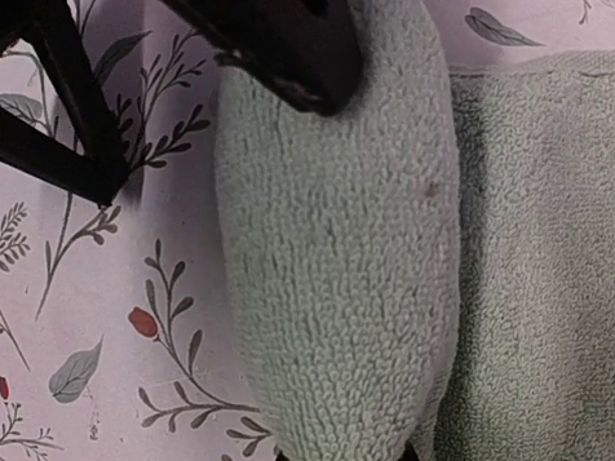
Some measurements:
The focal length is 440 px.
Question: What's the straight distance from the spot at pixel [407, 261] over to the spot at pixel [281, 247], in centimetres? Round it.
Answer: Best guess: 2 cm.

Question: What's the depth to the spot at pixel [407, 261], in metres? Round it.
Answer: Approximately 0.07 m.

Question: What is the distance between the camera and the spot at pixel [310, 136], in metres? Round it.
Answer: The spot at pixel [310, 136] sits about 0.07 m away.

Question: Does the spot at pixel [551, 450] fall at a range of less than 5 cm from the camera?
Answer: no

